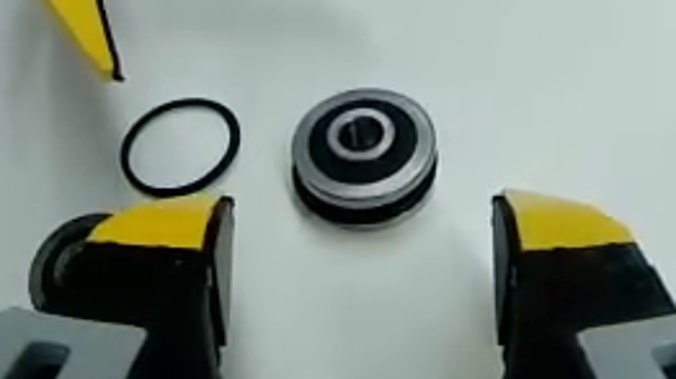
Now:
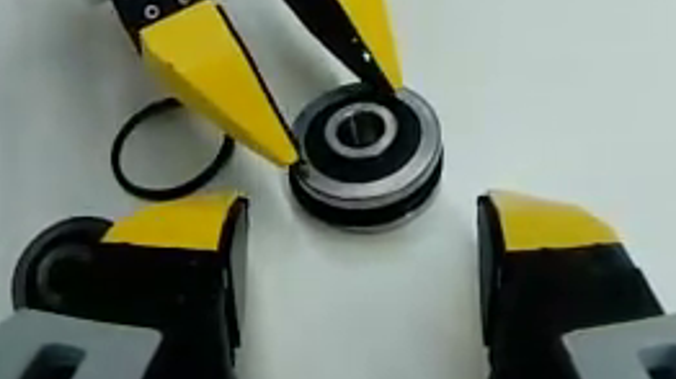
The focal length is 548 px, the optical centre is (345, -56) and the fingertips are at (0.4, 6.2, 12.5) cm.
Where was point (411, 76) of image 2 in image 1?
[408, 83]
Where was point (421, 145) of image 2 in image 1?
[417, 150]
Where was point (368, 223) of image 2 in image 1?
[365, 222]
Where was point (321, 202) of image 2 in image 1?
[322, 201]
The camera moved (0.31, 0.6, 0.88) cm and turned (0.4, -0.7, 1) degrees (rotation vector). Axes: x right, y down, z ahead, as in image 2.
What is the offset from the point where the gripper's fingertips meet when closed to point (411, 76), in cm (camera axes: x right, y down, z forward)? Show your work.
In image 1: (408, 83)
Lens distortion: too large to triangulate
Depth by eye: about 18.4 cm
Right of the camera = (x - centre x) * depth / focal length = (411 - 345) * 18.4 / 548 = 2.2 cm
Down from the camera = (y - centre y) * depth / focal length = (76 - (-56)) * 18.4 / 548 = 4.4 cm
From the fingertips = (right, down, depth) - fingertips = (2.2, 4.4, 18.4) - (0.4, 6.2, 12.5) = (1.8, -1.8, 5.9) cm
Is that point where the fingertips would close? no
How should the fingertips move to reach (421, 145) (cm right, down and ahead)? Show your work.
In image 1: (417, 150)
Lens distortion: small
Without the rotation = (417, 150) rotated by (-0.4, 0.7, -1) degrees = (428, 153)
Parallax in y = 153 - 145 = 8 px, too small to triangulate
Depth by eye: about 13.8 cm
Right of the camera: about 2.0 cm
Down from the camera: about 5.4 cm
From the fingertips = (right, down, depth) - fingertips = (2.0, 5.4, 13.8) - (0.4, 6.2, 12.5) = (1.6, -0.8, 1.3) cm
Is that point where the fingertips would close? maybe
